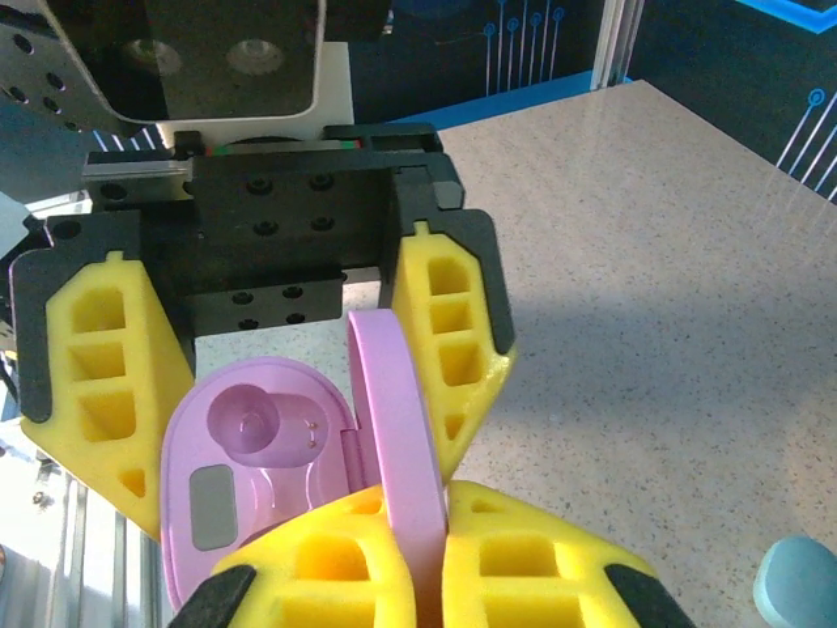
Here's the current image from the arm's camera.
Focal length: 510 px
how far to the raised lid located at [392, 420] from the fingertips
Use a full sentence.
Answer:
From the fingertips, the distance to the raised lid located at [392, 420] comes to 0.026 metres.
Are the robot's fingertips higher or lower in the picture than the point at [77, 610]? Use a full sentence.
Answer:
The robot's fingertips are higher in the picture.
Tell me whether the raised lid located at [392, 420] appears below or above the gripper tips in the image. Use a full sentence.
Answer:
In the image, the raised lid located at [392, 420] is above the gripper tips.
